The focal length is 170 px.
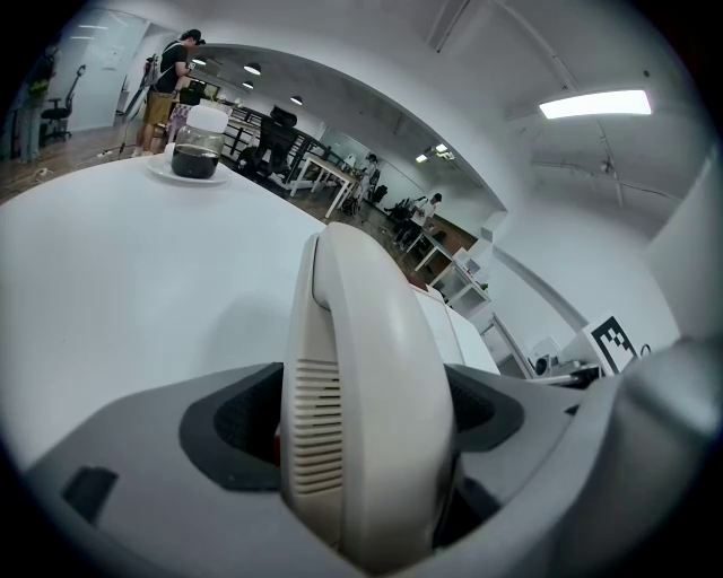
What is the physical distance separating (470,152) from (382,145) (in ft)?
12.933

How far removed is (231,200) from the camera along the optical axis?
204 millimetres

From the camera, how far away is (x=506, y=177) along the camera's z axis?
2.131 metres

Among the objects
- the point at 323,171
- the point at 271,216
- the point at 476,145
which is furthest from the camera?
the point at 323,171

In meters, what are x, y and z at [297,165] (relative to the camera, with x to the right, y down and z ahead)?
(-1.044, -1.981, 2.374)

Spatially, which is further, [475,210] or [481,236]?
[475,210]

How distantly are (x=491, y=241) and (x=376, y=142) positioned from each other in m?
4.884

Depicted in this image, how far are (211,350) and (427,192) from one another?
668.9 cm

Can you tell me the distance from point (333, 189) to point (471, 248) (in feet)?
13.820

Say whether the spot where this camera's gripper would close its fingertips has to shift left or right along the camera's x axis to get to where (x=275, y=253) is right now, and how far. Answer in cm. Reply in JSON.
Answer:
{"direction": "left", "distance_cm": 11.1}

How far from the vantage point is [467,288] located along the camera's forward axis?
7.573 ft

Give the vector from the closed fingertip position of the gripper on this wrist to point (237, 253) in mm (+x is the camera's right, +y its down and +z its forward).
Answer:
(-137, -87, 45)

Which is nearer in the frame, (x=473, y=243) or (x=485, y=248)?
(x=485, y=248)

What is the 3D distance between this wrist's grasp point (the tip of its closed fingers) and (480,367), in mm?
332

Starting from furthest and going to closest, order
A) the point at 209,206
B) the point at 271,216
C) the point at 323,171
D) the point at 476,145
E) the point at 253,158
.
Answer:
the point at 323,171 → the point at 476,145 → the point at 253,158 → the point at 271,216 → the point at 209,206

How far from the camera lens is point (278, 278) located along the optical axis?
0.169 m

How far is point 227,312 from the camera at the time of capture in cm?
11.2

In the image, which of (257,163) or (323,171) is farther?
(323,171)

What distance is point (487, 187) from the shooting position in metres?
2.320

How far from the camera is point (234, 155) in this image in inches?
85.31

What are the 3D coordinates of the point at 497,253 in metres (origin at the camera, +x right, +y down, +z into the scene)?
(2.481, -0.588, 2.606)

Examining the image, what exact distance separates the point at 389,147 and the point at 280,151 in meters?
4.773

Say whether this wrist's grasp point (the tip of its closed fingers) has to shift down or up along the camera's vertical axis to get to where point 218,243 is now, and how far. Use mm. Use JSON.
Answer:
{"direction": "up", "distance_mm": 98}

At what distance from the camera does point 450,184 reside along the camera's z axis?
16.982 ft

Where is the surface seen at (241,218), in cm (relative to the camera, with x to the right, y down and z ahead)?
(-16.1, -9.0, 19.3)

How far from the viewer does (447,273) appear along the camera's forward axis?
3455 millimetres
